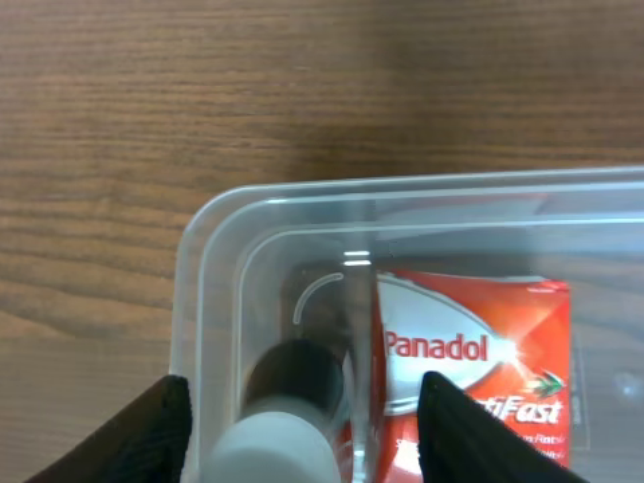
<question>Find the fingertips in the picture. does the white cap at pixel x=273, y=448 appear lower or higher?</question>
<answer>lower</answer>
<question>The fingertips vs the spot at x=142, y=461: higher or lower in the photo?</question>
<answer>higher</answer>
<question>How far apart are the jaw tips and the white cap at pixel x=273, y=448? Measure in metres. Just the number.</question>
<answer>0.013</answer>
